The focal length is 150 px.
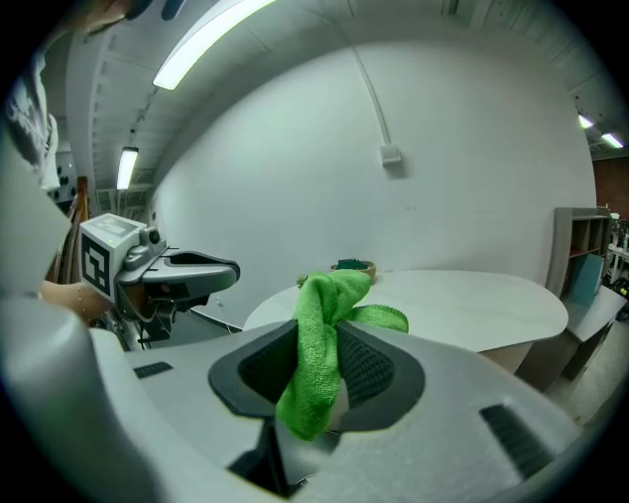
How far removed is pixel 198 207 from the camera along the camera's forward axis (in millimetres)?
1289

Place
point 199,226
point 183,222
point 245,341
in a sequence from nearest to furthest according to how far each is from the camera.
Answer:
point 245,341
point 199,226
point 183,222

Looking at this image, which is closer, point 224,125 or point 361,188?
point 361,188

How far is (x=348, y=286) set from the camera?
0.410 ft

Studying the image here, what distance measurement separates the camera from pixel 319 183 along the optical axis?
77.8 cm

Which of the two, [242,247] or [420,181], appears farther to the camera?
[242,247]

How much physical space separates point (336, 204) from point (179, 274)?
2.476 ft

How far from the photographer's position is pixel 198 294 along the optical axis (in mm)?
127

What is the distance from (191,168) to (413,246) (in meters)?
2.108

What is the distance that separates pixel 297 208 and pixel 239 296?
1007 millimetres

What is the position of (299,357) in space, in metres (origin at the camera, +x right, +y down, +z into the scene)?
(-0.011, 0.073, 0.090)

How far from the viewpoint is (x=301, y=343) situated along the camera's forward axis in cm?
9.4

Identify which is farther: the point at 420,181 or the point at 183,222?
the point at 183,222

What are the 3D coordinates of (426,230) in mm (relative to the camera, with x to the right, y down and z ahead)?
(549, -101, 629)

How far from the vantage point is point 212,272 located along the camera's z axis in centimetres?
13.7

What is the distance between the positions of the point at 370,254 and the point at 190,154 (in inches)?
80.73

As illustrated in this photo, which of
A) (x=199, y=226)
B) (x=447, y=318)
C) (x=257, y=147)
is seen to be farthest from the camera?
(x=199, y=226)

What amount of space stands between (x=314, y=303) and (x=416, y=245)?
75.9 centimetres

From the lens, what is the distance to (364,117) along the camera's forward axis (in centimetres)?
59.3

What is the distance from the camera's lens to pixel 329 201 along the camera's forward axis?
0.784 m

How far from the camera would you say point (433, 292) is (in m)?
0.476

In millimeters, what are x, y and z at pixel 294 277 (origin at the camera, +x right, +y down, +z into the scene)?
(-138, 175, 998)

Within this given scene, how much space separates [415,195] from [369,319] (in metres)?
0.738
